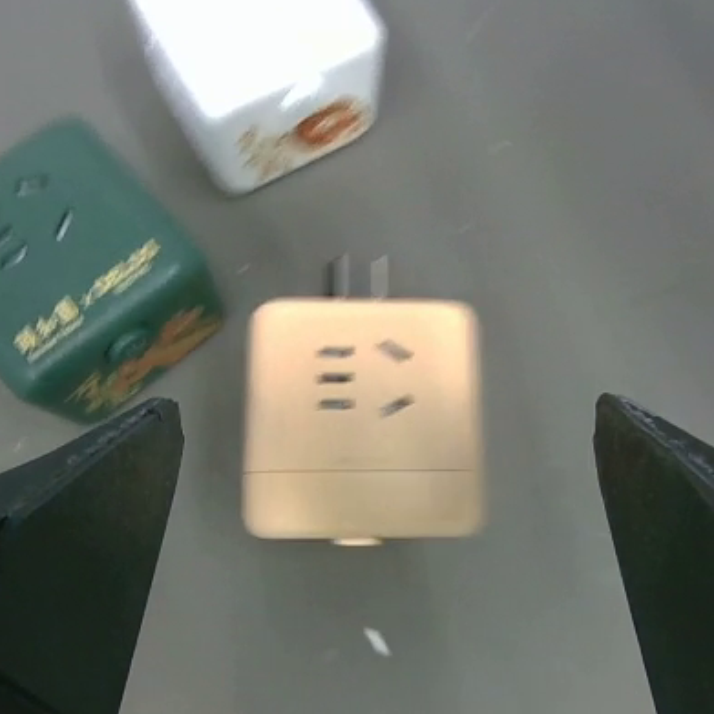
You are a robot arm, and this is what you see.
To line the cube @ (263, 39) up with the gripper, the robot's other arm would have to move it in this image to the right.
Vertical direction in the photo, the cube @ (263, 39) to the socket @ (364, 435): down.
